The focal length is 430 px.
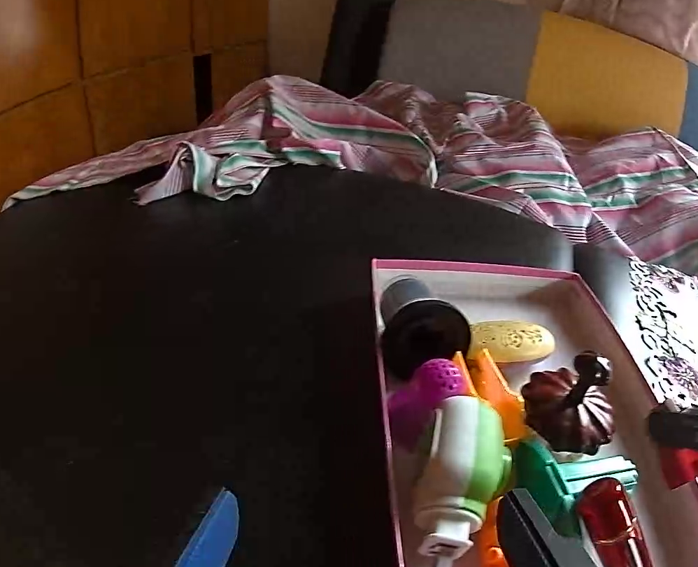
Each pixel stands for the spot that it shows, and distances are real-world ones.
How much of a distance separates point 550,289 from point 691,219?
0.482 m

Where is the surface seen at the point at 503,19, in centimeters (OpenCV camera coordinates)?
(35.5, -67.0, 86.4)

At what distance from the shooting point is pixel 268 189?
0.547m

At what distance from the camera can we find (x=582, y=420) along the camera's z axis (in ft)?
0.670

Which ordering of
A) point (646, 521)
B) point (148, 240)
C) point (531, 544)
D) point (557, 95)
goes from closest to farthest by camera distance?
point (531, 544)
point (646, 521)
point (148, 240)
point (557, 95)

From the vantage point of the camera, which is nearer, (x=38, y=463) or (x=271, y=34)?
(x=38, y=463)

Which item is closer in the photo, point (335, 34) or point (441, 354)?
point (441, 354)

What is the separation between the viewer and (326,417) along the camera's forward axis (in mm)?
256

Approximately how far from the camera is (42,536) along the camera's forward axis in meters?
0.171

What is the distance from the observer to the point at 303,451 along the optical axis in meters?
0.235

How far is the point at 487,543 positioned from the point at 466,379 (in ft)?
0.295

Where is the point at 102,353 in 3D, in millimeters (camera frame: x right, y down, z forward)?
(-196, 46, 298)

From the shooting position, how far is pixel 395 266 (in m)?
0.346

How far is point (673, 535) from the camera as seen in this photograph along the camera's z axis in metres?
0.171

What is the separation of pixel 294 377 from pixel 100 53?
37.50 inches

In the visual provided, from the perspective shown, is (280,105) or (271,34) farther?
(271,34)

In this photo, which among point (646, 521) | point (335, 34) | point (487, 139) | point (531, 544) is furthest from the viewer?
point (335, 34)

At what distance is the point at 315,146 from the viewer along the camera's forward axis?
61.0cm

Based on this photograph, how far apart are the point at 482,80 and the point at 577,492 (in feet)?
3.257

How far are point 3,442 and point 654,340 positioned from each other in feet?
1.836

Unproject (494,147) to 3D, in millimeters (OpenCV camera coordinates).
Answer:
(248, -248, 701)

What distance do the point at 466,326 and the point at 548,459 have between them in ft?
0.327

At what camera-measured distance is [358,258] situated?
41.2 cm
